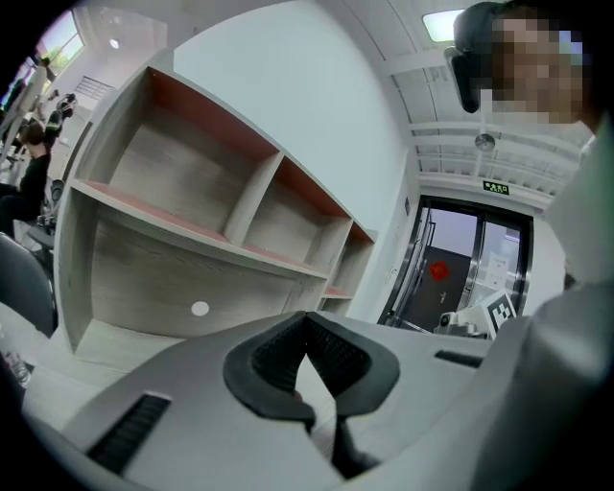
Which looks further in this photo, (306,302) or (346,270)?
(346,270)

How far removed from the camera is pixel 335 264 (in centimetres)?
46.1

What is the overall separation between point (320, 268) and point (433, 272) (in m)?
2.740

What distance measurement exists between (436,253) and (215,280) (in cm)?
310.3

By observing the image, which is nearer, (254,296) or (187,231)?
(187,231)

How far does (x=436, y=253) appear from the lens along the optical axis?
2062 millimetres

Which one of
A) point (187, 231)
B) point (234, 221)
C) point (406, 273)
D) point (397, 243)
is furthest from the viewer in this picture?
point (406, 273)

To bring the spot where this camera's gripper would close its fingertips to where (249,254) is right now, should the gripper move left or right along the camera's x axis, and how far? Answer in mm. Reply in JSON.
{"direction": "left", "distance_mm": 115}

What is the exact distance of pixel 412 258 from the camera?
6.797 ft

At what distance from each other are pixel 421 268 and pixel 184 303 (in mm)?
3103

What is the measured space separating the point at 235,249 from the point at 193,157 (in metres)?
0.244

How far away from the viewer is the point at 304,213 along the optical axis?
19.31 inches

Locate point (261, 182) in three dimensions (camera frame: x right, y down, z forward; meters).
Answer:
(-0.086, -0.122, 0.264)

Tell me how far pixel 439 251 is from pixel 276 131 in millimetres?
3004

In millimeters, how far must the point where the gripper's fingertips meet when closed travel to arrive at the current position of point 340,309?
660

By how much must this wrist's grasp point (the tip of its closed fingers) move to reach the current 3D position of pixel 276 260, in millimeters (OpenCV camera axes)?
(-71, -18, 203)

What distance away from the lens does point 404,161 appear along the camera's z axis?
119.5 cm

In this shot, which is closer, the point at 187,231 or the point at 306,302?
the point at 187,231

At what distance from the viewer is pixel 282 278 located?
49.2 centimetres

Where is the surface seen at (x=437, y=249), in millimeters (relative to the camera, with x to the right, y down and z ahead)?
(2374, 96, 2044)

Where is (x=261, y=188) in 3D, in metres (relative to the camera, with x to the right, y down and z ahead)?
(-0.084, -0.107, 0.259)

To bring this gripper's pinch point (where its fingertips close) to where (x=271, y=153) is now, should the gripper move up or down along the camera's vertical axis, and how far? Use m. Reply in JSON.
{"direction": "up", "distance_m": 0.248}

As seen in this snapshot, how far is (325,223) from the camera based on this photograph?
21.23 inches

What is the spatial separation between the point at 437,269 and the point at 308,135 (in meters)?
2.916

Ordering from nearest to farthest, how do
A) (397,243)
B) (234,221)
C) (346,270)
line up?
1. (234,221)
2. (346,270)
3. (397,243)

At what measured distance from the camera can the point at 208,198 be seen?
30.0cm

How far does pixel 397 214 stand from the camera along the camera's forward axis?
4.461 ft
